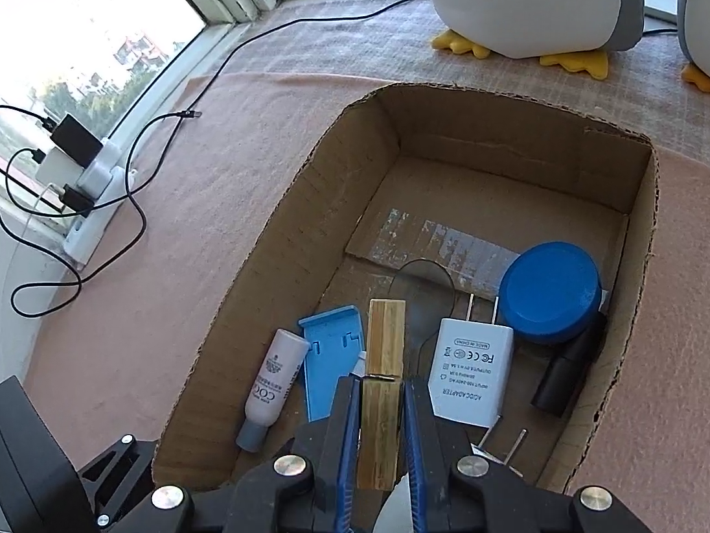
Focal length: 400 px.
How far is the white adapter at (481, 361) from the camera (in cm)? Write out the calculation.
Real size ≈ 3.5 cm
Endpoints: (435, 352), (509, 367)
Size in the image = √((509 - 435)² + (367 - 352)²) = 76 px
Depth = focal length · real size / size in the image = 400 · 3.5 / 76 = 18.4 cm
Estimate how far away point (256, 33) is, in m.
0.452
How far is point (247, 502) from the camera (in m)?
0.066
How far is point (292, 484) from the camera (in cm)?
7.2
